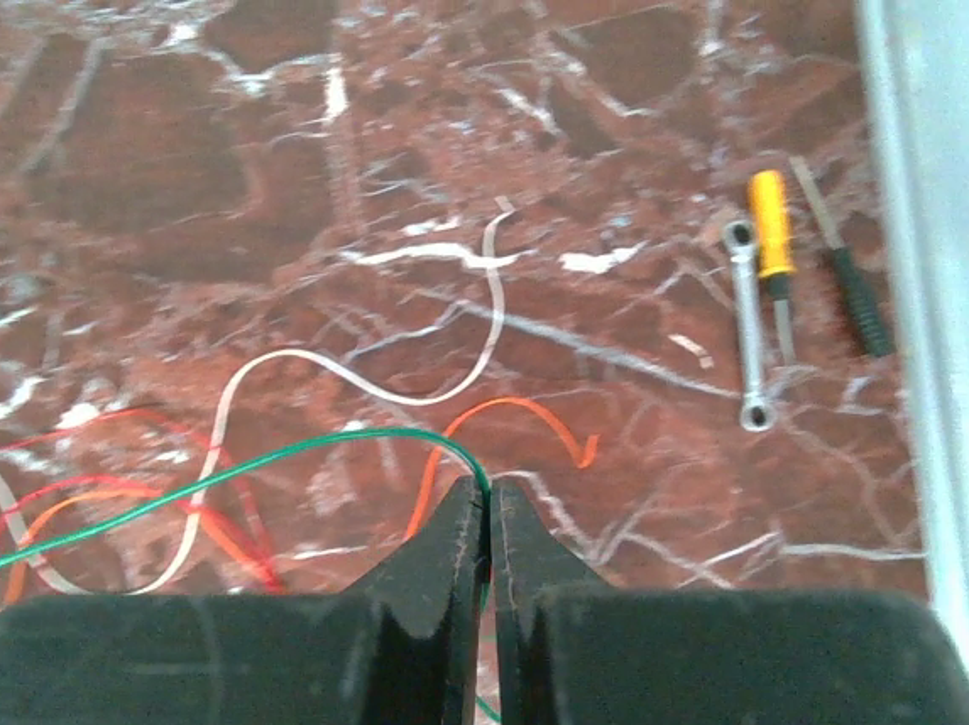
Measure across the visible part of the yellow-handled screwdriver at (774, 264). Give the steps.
Real size ≈ 12.5 cm
Endpoints: (764, 171), (786, 362)
Size in pixels = √((786 - 764)² + (362 - 171)²) = 192 px
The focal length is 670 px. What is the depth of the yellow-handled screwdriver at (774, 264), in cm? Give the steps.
Distance from the camera = focal length · real size / size in pixels = 670 · 12.5 / 192 = 43.6 cm
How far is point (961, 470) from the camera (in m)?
0.413
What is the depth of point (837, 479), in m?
0.410
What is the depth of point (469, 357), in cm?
41.8
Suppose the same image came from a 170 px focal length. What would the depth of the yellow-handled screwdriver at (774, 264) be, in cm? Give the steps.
Distance from the camera = focal length · real size / size in pixels = 170 · 12.5 / 192 = 11.1 cm
